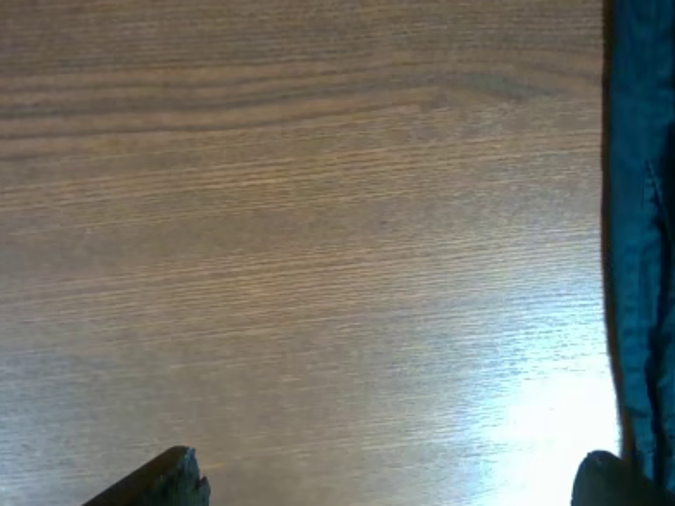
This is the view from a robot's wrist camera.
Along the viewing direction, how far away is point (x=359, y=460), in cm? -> about 31.3 cm
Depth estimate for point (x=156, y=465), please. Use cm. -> about 8.4 cm
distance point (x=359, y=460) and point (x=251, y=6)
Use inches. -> about 9.5 in
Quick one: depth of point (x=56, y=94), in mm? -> about 275 mm
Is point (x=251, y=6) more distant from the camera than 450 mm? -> no
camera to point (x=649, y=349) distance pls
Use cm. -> about 29.4 cm
